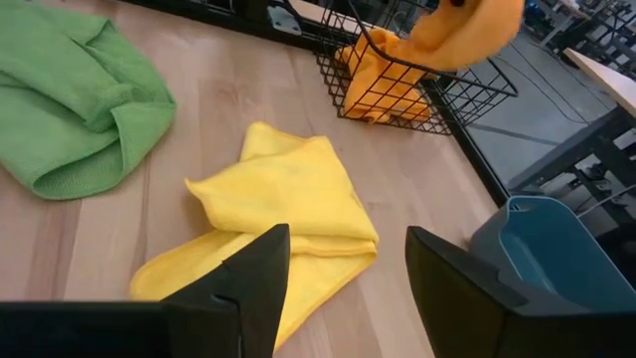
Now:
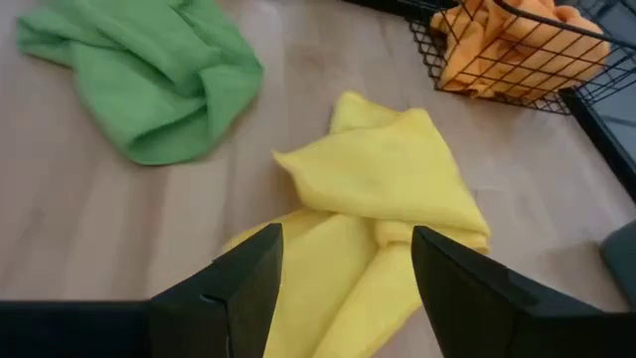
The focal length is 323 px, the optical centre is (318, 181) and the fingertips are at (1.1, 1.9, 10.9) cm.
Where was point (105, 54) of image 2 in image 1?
[7, 92]
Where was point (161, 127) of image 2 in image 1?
[70, 163]
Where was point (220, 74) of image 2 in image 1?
[132, 110]
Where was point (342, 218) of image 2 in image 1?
[247, 236]
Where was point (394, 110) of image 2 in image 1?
[299, 137]
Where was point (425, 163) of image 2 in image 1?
[324, 184]
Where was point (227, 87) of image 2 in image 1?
[139, 122]
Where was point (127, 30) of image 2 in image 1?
[32, 70]
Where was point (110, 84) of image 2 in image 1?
[13, 122]
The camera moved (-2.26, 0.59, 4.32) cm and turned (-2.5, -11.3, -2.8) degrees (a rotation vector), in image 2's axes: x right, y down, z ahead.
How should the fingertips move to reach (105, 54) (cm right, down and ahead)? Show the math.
In image 1: (7, 92)
Lens distortion: small
With the camera's turn undone = (7, 92) rotated by (2.5, 11.3, 2.8) degrees = (113, 79)
Disparity in y = 79 − 54 = 25 px
Pixels from centre = 79 − 181 = -102 px
Depth = (focal length × move down − pixels from centre × move ahead) ÷ disparity = (323 × 0.59 − (-102) × 4.32) ÷ 25 = (190.57 − (-440.64)) ÷ 25 = 631.21 ÷ 25 = 25.2 cm
Right of the camera ≈ -16.8 cm
Down from the camera ≈ -10.1 cm
From the fingertips = (right, down, depth) − fingertips = (-16.8, -10.1, 25.2) − (1.1, 1.9, 10.9) = (-17.9, -12.0, 14.3) cm
Between the fingers? no
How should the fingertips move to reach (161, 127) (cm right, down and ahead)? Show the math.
In image 1: (70, 163)
Lens distortion: small
With the camera's turn undone = (70, 163) rotated by (2.5, 11.3, 2.8) degrees = (160, 142)
Disparity in y = 142 − 127 = 15 px
Pixels from centre = 142 − 181 = -39 px
Depth = (focal length × move down − pixels from centre × move ahead) ÷ disparity = (323 × 0.59 − (-39) × 4.32) ÷ 15 = (190.57 − (-168.48)) ÷ 15 = 359.05 ÷ 15 = 23.9 cm
Right of the camera = (x − centre x) × depth ÷ focal length = (161 − 318) × 23.9 ÷ 323 = -11.6 cm
Down from the camera = (y − centre y) × depth ÷ focal length = (127 − 181) × 23.9 ÷ 323 = -4.0 cm
From the fingertips = (right, down, depth) − fingertips = (-11.6, -4.0, 23.9) − (1.1, 1.9, 10.9) = (-12.7, -5.9, 13.0) cm
Between the fingers? no
